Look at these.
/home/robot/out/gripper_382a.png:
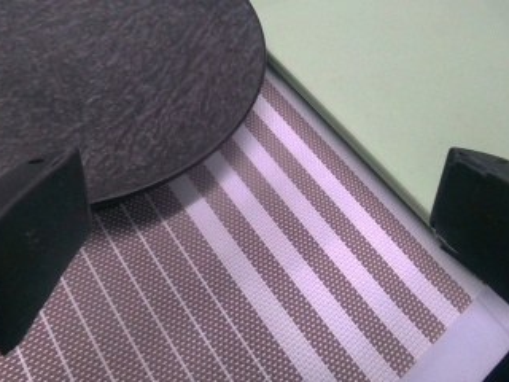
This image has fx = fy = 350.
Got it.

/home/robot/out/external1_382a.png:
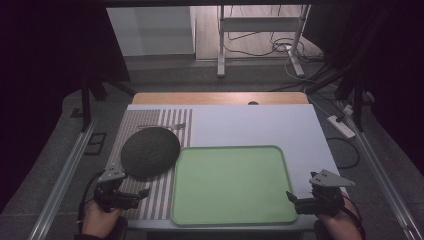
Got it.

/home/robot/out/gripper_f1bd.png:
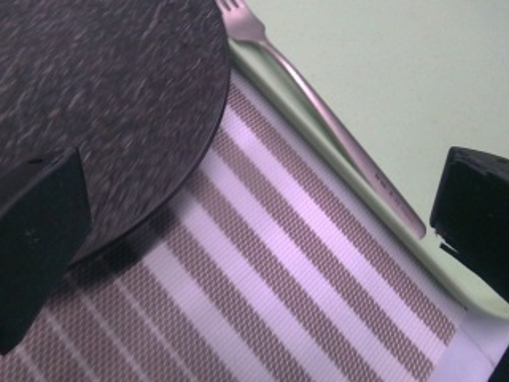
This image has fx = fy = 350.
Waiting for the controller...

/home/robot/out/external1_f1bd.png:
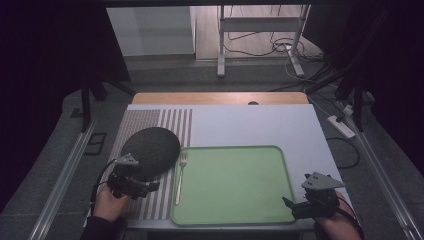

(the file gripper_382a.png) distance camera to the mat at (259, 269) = 16.2 cm.
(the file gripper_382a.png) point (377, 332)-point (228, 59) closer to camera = Point (377, 332).
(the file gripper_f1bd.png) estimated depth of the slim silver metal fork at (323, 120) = 18.0 cm.
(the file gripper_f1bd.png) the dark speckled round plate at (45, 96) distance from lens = 13.6 cm.
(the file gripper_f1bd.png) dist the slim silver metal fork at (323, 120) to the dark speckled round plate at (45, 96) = 12.9 cm.
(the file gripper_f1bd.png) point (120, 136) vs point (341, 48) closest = Point (120, 136).
